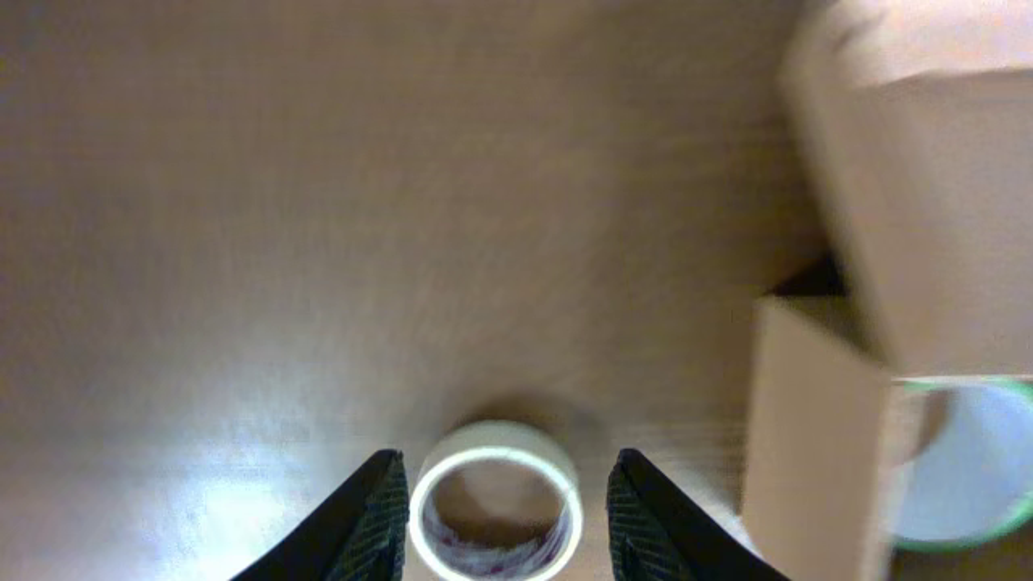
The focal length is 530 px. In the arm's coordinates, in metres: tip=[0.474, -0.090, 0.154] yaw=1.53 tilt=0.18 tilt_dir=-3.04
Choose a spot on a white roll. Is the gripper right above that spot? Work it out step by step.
White roll: at (507, 443)
Going straight down, the gripper lands at: (524, 264)
Error right in the image ≈ -0.006 m
Error up in the image ≈ -0.088 m
Image right, in the arm's axes = (cos(yaw), sin(yaw)) = (cos(1.53), sin(1.53)) = (0.041, 0.999)
Image up, in the arm's axes = (-sin(yaw), cos(yaw)) = (-0.999, 0.041)
Move = error right × image right + error up × image up = -0.006 × (0.041, 0.999) + (-0.088) × (-0.999, 0.041) = (0.088, -0.010) m
Goal = tip + move = (0.474, -0.090) + (0.088, -0.010) = (0.562, -0.100) m
Distance to move = √(0.088² + (-0.010)²) = 0.089 m
Lined up (within 0.02 m)? 0.089 ≥ 0.02, so no
